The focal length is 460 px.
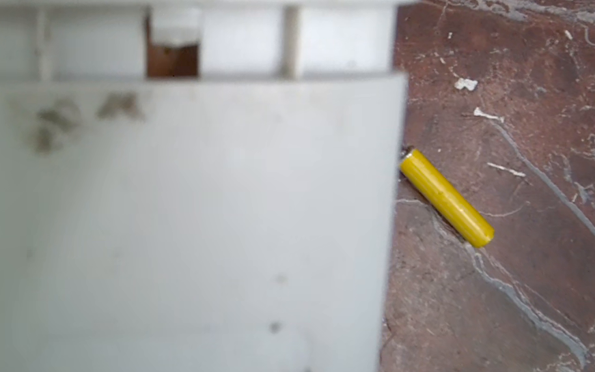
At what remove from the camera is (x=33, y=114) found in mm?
41

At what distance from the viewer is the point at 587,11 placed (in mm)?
224

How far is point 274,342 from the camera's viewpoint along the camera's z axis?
0.058 meters

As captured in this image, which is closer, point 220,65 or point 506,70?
point 220,65

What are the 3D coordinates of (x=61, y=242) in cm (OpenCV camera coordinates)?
(-2.5, 0.6, 4.6)

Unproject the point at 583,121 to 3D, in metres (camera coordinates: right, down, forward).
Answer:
(0.113, -0.028, 0.225)

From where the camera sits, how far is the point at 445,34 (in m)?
0.214

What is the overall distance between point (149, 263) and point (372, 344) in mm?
31

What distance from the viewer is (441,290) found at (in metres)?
0.217

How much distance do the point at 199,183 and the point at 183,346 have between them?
18 mm

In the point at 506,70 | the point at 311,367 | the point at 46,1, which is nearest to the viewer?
the point at 46,1

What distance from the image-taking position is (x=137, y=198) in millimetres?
47

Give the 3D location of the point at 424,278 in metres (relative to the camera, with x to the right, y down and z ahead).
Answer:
(0.047, 0.032, 0.215)

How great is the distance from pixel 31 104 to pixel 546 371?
230mm

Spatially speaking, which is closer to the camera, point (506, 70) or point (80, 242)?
point (80, 242)

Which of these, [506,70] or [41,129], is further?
[506,70]

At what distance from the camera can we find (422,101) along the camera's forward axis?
0.698 feet

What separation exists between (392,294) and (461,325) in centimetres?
2.8

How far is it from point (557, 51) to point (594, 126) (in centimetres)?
3.2

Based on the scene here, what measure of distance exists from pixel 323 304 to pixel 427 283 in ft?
0.539

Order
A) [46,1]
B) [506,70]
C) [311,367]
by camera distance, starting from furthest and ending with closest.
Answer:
1. [506,70]
2. [311,367]
3. [46,1]

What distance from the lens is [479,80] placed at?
217 millimetres

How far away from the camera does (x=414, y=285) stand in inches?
8.45
